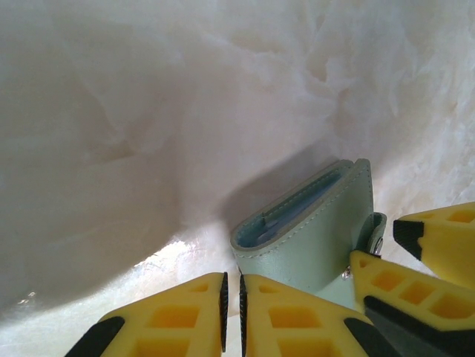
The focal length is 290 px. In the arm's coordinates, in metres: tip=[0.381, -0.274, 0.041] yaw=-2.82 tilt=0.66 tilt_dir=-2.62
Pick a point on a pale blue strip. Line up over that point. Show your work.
Pale blue strip: pixel (286, 216)
Where the gripper would land: (197, 254)
Gap right in the picture: about 0.038 m
Gap up in the picture: about 0.009 m
Picture right, in the arm's axes = (cos(yaw), sin(yaw)) = (cos(-2.82), sin(-2.82)) = (-0.949, -0.316)
Picture up, in the arm's axes = (-sin(yaw), cos(yaw)) = (0.316, -0.949)
Move = gap right * picture right + gap up * picture up = 0.038 * (-0.949, -0.316) + 0.009 * (0.316, -0.949) = (-0.033, -0.021) m
Goal = tip + move = (0.381, -0.274) + (-0.033, -0.021) = (0.348, -0.295) m
Length of the move = sqrt((-0.033)^2 + (-0.021)^2) = 0.039 m
Lined up to begin with (within 0.02 m)? 0.039 >= 0.02, so no
